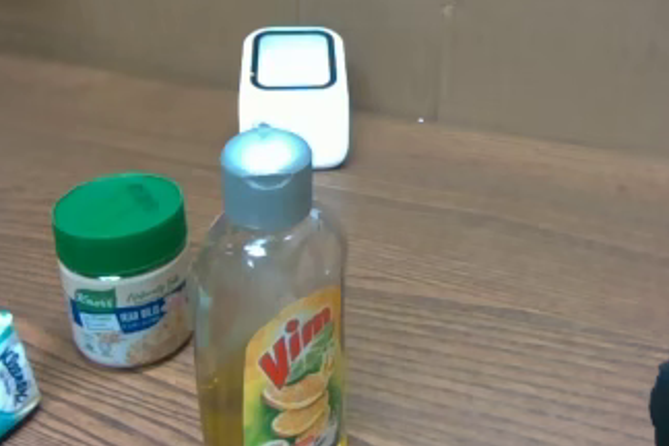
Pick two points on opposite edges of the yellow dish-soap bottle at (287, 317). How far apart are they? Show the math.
True size ≈ 5.3 cm
Edges: (195, 317), (341, 317)
Apparent size = 341 - 195 = 146 px
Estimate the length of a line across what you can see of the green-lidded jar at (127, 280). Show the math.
True size ≈ 10.0 cm
Edges: (112, 176), (139, 364)
Apparent size = sqrt((139 - 112)^2 + (364 - 176)^2) = 190 px
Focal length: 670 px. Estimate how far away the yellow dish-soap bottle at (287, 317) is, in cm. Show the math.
Distance from the camera = focal length * true size / apparent size = 670 * 5.3 / 146 = 24.3 cm
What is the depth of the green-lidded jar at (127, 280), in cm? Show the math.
Distance from the camera = focal length * true size / apparent size = 670 * 10.0 / 190 = 35.3 cm
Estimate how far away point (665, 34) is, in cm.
54.3
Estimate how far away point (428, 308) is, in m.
0.400
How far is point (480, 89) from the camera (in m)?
0.627
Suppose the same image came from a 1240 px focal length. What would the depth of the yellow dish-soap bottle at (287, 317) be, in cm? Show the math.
Distance from the camera = focal length * true size / apparent size = 1240 * 5.3 / 146 = 45.0 cm
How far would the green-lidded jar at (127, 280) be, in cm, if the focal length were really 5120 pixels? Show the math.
Distance from the camera = focal length * true size / apparent size = 5120 * 10.0 / 190 = 269.5 cm
